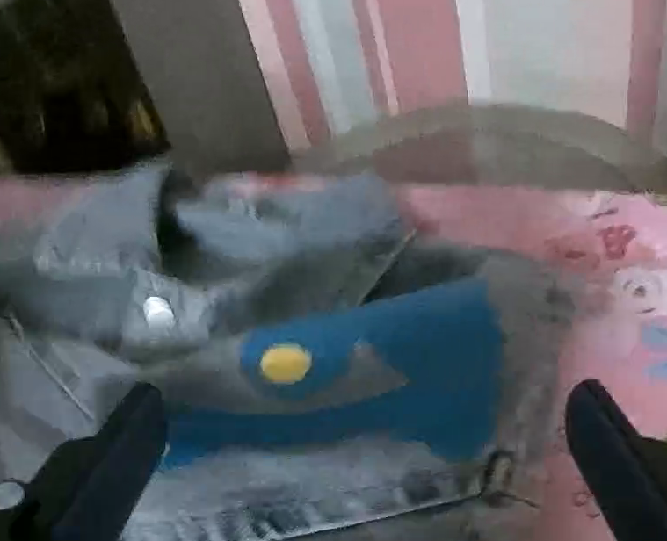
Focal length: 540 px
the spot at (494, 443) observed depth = 16.3 cm
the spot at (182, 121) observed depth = 66.3 cm
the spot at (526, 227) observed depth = 27.1 cm
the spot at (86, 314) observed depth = 27.5 cm
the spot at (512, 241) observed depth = 26.6 cm
